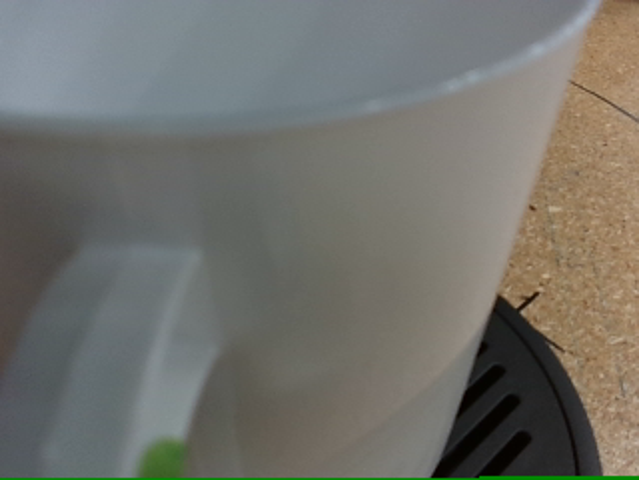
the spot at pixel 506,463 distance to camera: 12.0 cm
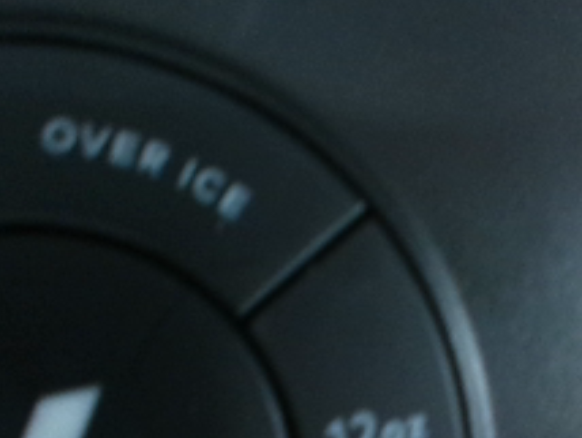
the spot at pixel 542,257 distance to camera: 6.7 cm
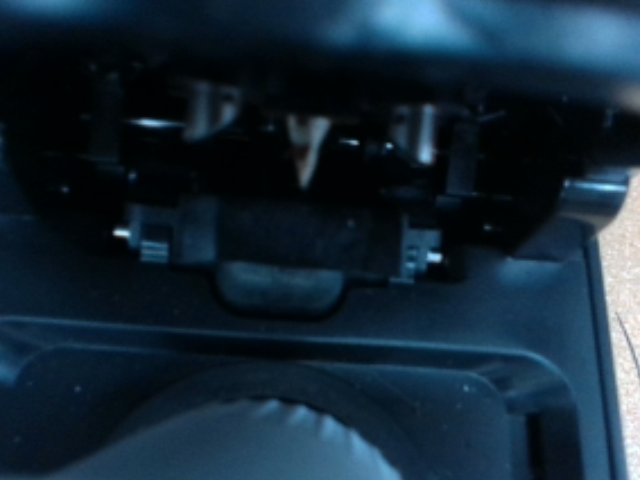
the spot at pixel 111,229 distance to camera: 12.0 cm
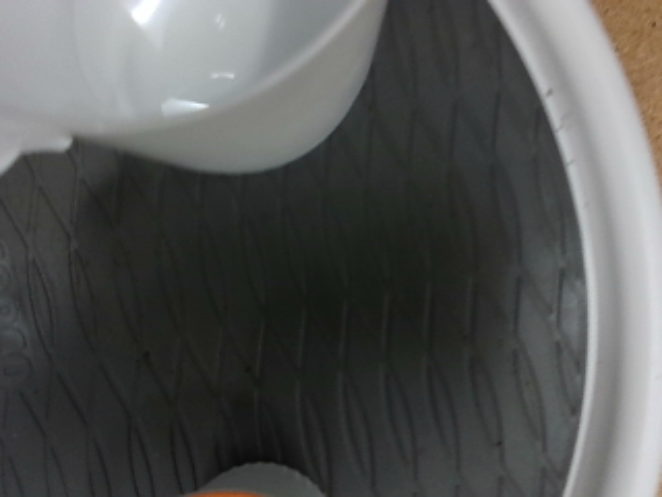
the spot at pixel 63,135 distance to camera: 12.2 cm
